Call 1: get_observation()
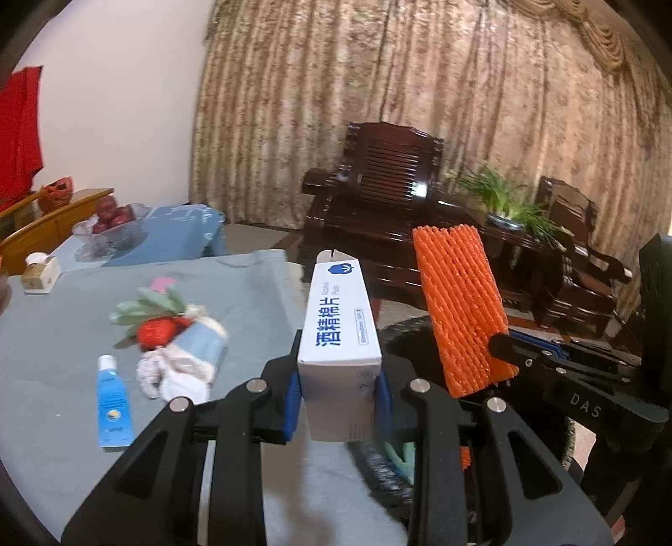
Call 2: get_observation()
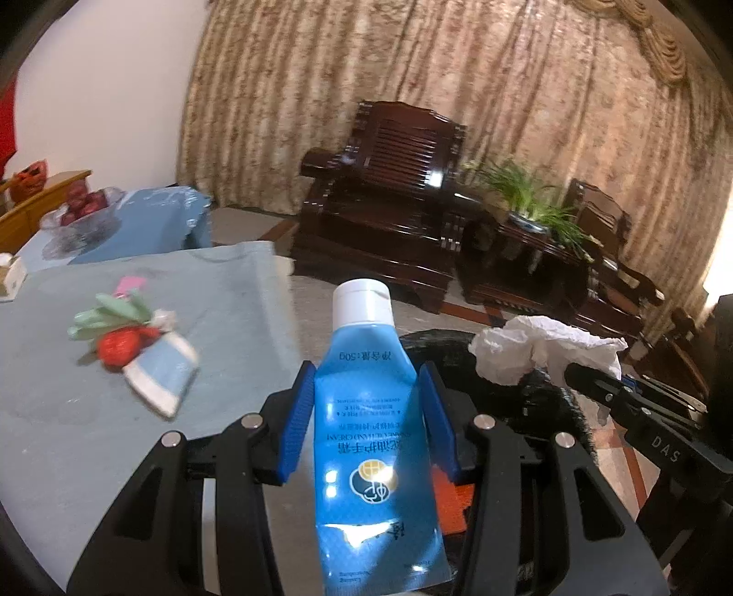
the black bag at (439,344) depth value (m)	0.36
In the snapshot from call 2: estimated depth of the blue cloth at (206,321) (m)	0.33
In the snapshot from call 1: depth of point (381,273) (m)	1.34
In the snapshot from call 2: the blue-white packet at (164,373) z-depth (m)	0.21
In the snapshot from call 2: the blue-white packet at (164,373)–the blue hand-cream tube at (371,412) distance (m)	0.23
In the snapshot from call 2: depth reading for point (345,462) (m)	0.09
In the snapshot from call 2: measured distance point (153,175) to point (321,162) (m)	1.65
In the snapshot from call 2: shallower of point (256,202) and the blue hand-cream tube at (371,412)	blue hand-cream tube at (371,412)
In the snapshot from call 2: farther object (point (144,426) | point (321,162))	point (321,162)
